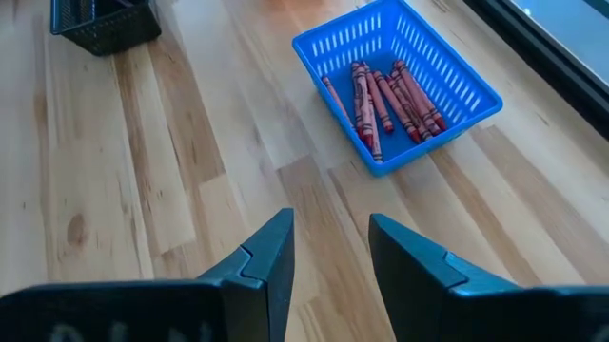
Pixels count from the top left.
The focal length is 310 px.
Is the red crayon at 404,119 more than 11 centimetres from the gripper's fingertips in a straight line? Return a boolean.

true

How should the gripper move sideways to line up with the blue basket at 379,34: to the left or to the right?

right

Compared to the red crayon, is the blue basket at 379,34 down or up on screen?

up

